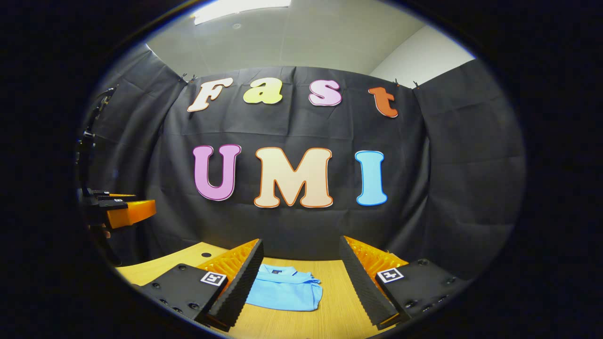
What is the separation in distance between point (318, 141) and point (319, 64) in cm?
201.9

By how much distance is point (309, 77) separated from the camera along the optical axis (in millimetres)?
805

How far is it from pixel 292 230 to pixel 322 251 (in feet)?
0.675

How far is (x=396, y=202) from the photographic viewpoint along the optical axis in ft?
2.211

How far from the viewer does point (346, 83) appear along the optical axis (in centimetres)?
81.6

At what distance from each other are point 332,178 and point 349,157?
5.78 inches

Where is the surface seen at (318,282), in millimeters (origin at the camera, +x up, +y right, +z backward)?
(-492, 67, -445)

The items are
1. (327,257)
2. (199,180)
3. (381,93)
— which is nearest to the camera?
(199,180)

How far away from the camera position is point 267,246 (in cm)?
66.3

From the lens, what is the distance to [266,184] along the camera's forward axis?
0.665 metres

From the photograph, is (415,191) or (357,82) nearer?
(415,191)

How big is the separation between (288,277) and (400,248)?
0.669 m

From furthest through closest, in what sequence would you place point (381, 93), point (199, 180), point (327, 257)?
point (381, 93) → point (327, 257) → point (199, 180)

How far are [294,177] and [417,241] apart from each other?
2.951ft

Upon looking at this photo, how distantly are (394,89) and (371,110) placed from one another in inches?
17.45

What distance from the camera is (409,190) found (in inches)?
27.00

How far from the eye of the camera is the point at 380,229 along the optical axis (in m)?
0.664

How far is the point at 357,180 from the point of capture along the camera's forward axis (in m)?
0.697

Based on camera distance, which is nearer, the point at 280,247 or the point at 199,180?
the point at 199,180

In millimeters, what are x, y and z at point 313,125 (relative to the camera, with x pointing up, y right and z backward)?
(277, 61, -740)

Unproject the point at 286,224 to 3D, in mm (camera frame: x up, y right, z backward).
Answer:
(-271, -73, -665)

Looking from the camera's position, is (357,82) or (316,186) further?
(357,82)

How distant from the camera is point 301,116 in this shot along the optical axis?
74.9cm
